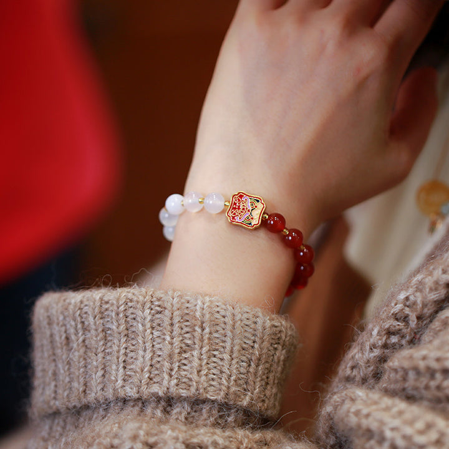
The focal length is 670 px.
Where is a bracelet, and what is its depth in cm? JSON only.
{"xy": [246, 219], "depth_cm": 28.3}
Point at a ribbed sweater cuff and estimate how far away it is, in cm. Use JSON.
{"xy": [157, 351], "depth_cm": 25.7}
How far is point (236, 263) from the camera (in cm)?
28.1
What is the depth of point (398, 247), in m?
0.36
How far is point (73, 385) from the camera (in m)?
0.27
